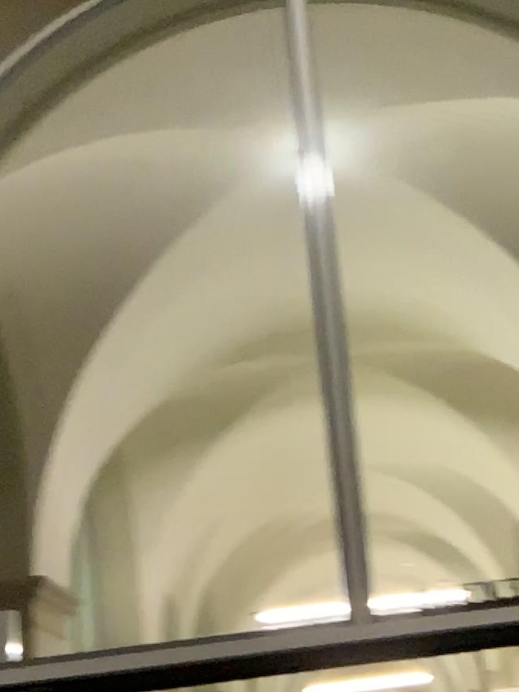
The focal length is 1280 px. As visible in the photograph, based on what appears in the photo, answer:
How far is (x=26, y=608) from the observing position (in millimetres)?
3629

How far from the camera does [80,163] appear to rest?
4.56 m

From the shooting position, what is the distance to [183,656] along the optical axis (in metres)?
3.41

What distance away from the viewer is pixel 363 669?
3442 mm

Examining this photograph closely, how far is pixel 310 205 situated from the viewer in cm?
378

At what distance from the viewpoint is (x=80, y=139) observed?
4.51 meters

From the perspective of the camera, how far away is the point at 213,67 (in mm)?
4583

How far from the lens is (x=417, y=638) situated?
338cm

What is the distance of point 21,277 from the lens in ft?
15.0
